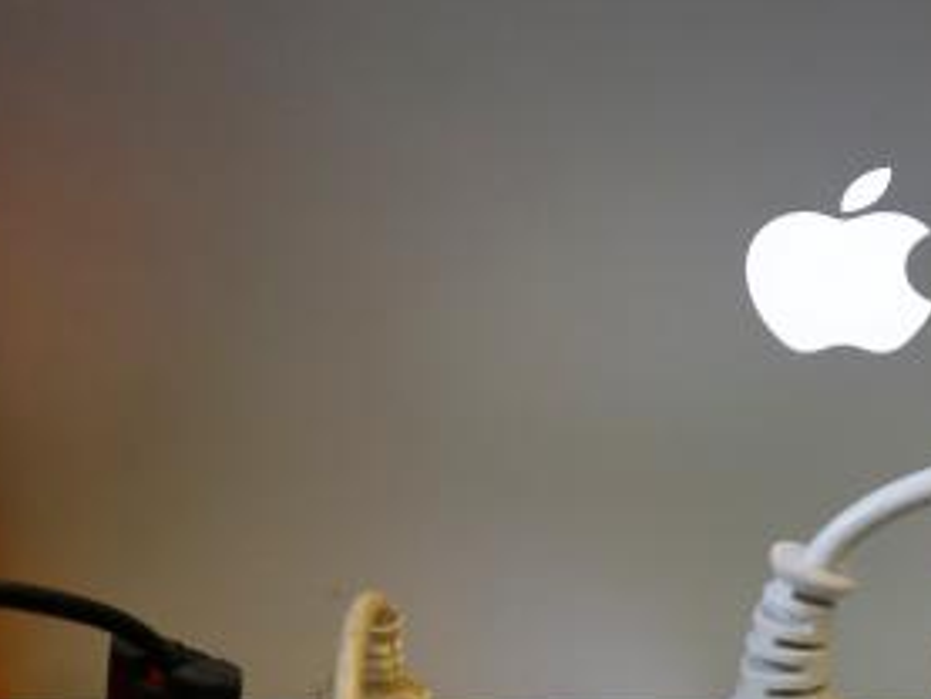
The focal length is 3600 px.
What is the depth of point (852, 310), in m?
0.73
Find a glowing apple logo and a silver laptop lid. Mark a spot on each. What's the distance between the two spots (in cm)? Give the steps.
Glowing apple logo: pixel (838, 273), depth ~ 72.6 cm
Silver laptop lid: pixel (714, 38), depth ~ 72.3 cm
Gap across the image ~ 5.3 cm
Depth gap = 72.6 - 72.3 = 0.3 cm
Total distance = sqrt(gap across the image**2 + depth gap**2) = sqrt(5.3**2 + 0.3**2) = 5.3 cm
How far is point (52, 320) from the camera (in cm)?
73.7
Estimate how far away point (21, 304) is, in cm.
73.7
